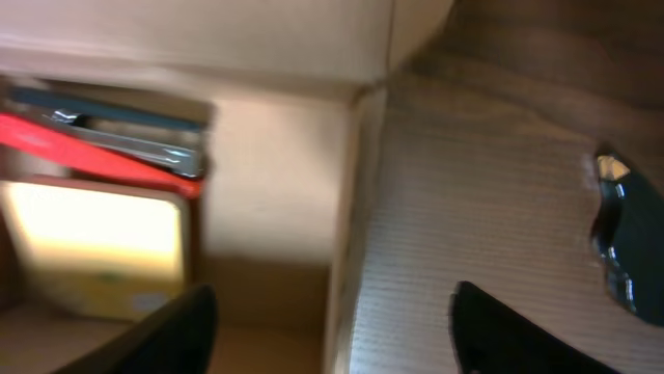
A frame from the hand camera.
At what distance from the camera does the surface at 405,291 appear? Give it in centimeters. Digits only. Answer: 19.4
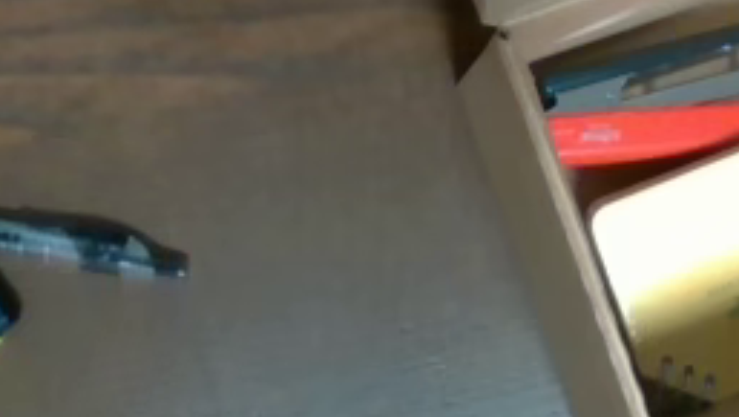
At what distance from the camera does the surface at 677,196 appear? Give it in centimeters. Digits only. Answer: 29.1
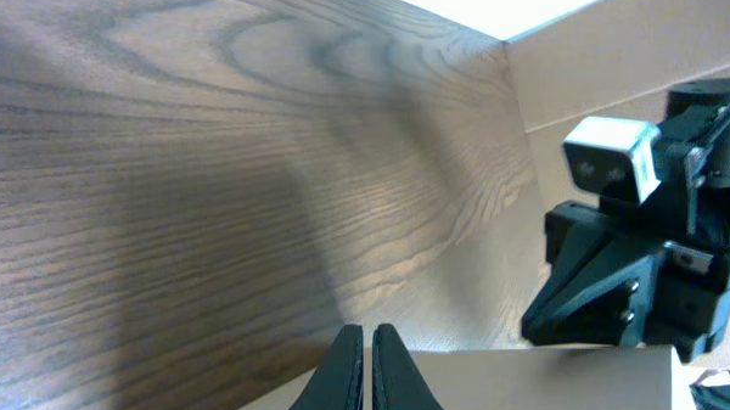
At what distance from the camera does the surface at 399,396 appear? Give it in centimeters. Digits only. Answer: 6.1
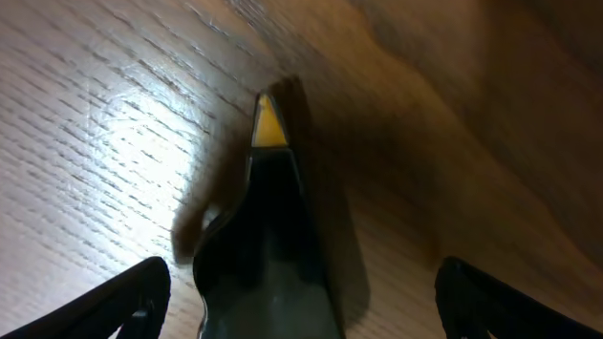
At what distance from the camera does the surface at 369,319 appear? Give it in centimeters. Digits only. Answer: 11.1
